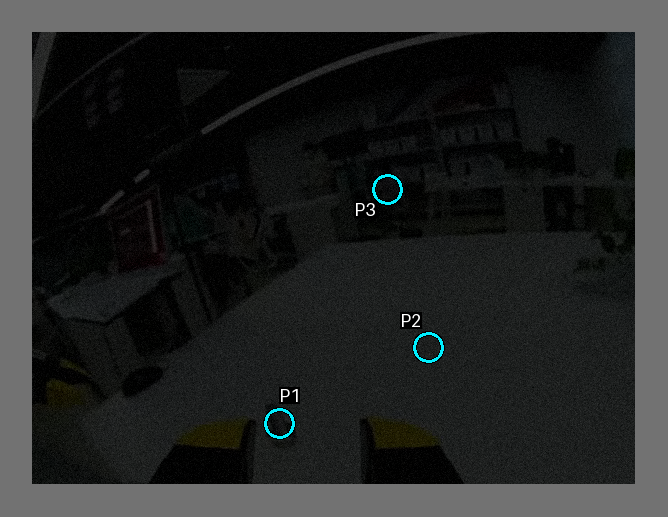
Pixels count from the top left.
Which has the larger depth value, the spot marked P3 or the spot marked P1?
As for the spot marked P3 and the spot marked P1, the farther away is the spot marked P3.
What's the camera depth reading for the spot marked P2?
From the lens, the spot marked P2 is about 49.8 cm away.
